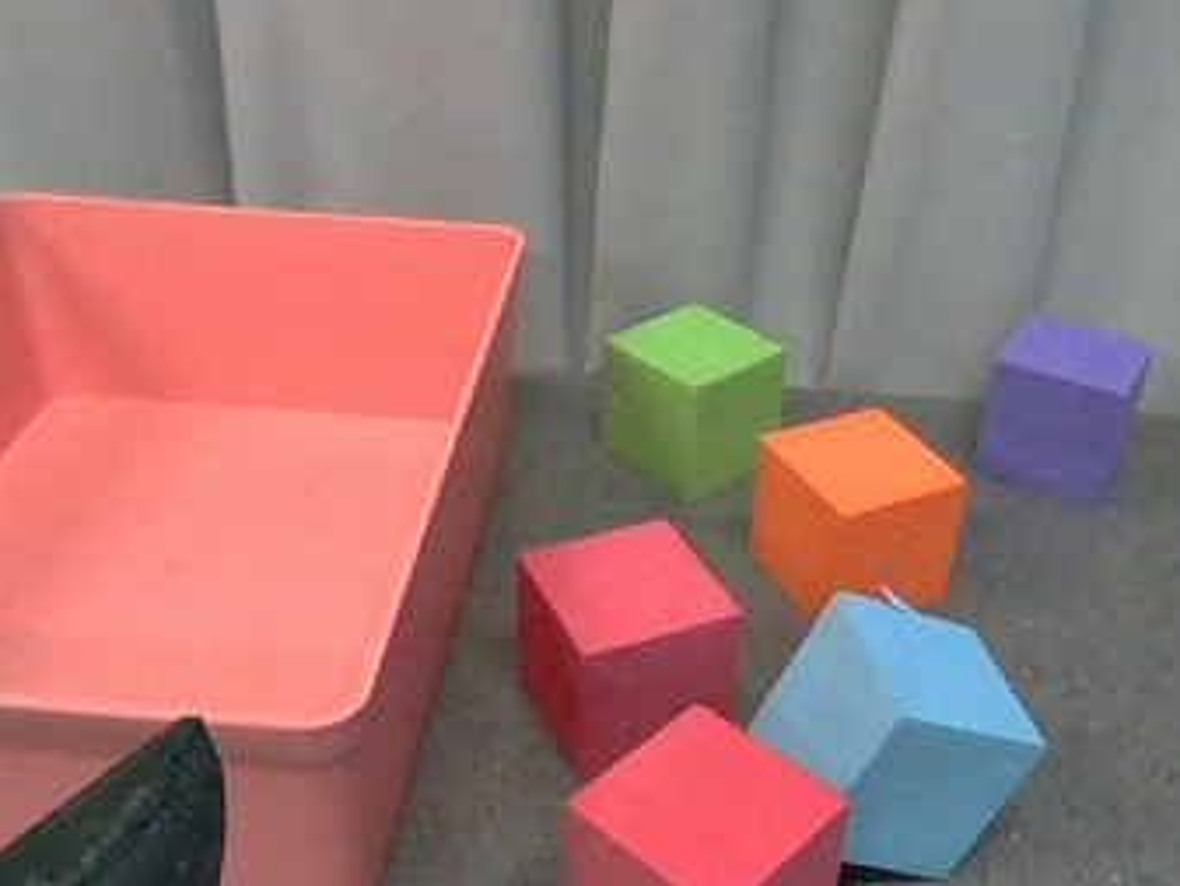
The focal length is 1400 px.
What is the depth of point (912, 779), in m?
0.426
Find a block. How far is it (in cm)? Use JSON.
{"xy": [705, 838], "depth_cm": 39.2}
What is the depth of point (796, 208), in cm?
69.9
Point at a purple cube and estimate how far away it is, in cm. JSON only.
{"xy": [1069, 383], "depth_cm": 62.6}
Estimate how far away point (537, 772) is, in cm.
49.0
